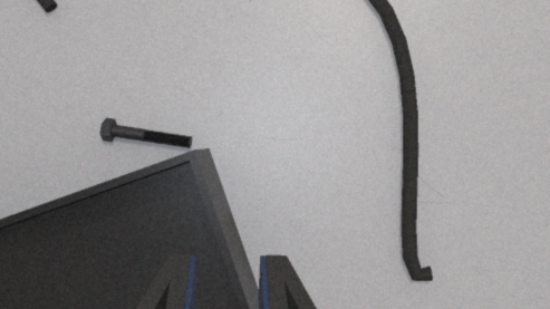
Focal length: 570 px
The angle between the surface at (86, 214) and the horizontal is 0°.
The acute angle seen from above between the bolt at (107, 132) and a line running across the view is 9°.
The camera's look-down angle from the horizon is 88°.
